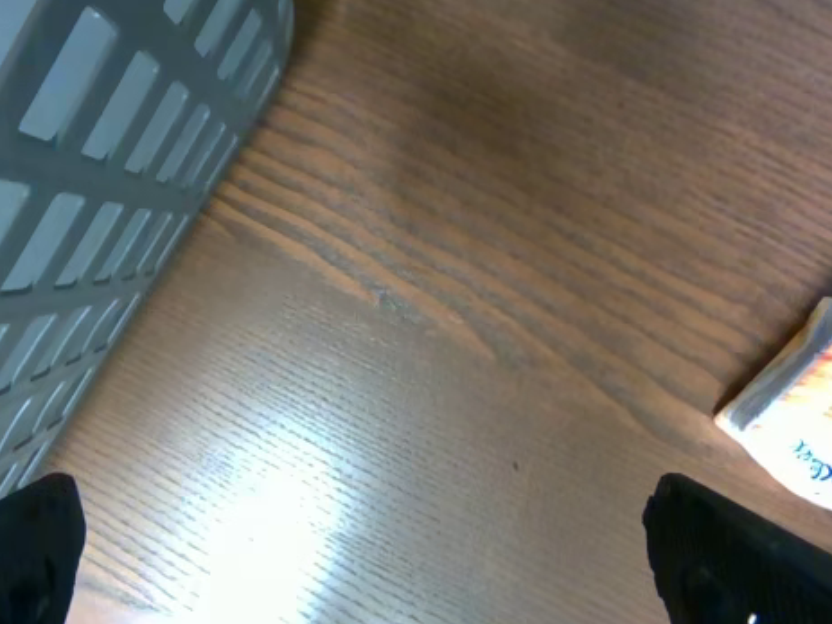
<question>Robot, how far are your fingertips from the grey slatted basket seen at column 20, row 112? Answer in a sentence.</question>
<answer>The straight-line distance between the gripper tips and the grey slatted basket seen at column 20, row 112 is 100 mm.</answer>
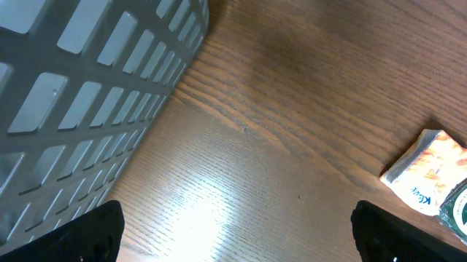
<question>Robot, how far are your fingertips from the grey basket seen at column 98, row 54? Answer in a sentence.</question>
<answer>The straight-line distance between the gripper tips and the grey basket seen at column 98, row 54 is 99 mm.</answer>
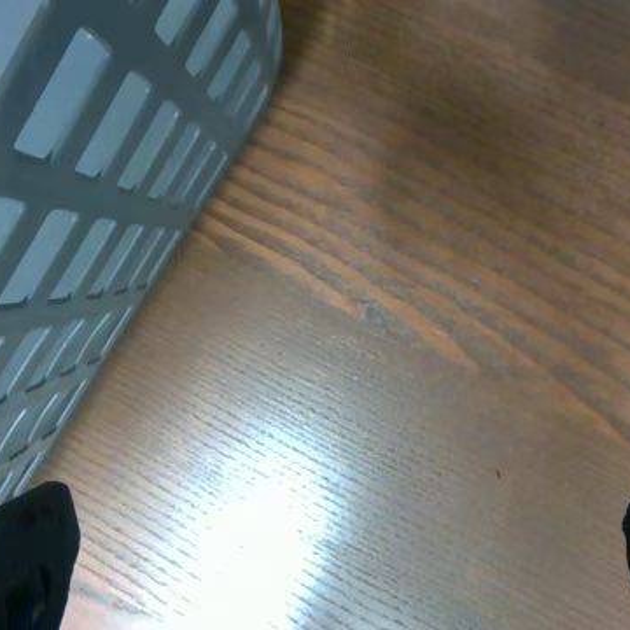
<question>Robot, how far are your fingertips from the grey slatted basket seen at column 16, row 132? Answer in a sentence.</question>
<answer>The straight-line distance between the gripper tips and the grey slatted basket seen at column 16, row 132 is 100 mm.</answer>
